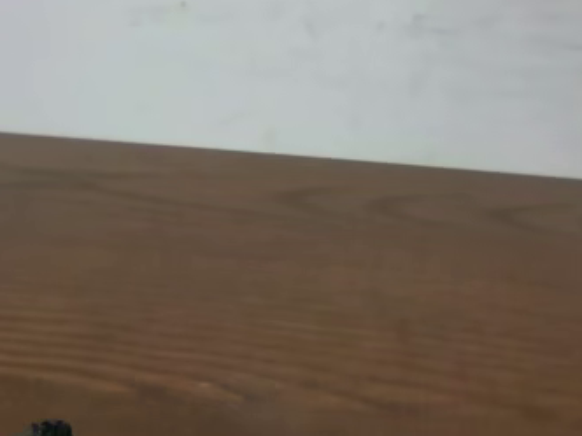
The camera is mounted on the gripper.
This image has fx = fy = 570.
From the spot at pixel (90,35), how far is the spot at pixel (83,302)?
A. 0.31 m
B. 0.54 m
A. 0.31 m
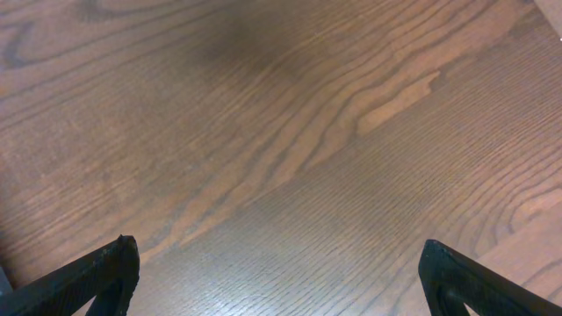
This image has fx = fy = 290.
From the spot at pixel (315,31), how far is the spot at pixel (71,25)?
A. 0.27 m
B. 0.56 m
A. 0.27 m
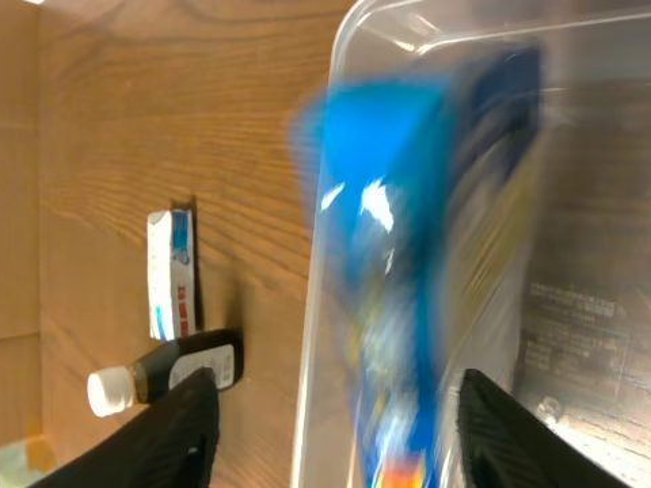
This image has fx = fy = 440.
From the spot at pixel (251,179), how far is the spot at pixel (648,384)?
A. 0.09 m
B. 0.28 m
C. 0.51 m
D. 0.16 m
B. 0.28 m
